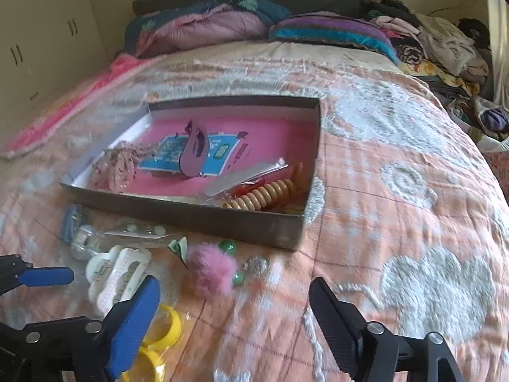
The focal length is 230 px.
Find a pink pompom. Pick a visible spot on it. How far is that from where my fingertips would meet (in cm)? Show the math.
Where the fingertips would meet: pixel (236, 283), depth ≈ 12.9 cm
Pink pompom: pixel (212, 269), depth ≈ 15.5 cm
Ahead = object depth - fingertip depth = 15.5 - 12.9 = 2.6 cm
Right of the fingertips ≈ -1.6 cm
Down from the fingertips ≈ -0.3 cm
Straight-line distance = sqrt(ahead^2 + right^2 + down^2) = sqrt(2.6^2 + (-1.6)^2 + (-0.3)^2) = 3.1 cm
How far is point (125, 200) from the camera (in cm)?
20.1
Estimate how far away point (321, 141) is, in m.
0.271
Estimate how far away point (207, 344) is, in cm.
14.8
